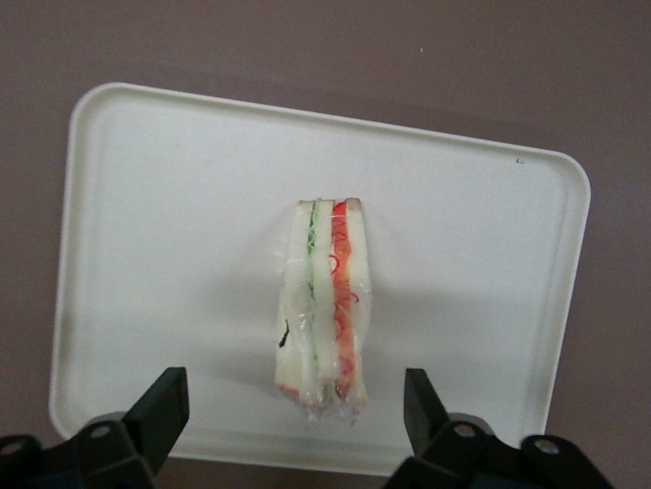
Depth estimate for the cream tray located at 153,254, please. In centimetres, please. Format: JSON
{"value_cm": 28.9}
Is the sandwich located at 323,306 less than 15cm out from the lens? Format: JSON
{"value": false}
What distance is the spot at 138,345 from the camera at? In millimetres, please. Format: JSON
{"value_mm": 294}
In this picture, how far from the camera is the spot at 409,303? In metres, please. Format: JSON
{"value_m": 0.305}
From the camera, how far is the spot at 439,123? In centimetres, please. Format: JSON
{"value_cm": 29.6}
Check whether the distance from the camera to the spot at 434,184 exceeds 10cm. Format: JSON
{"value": true}
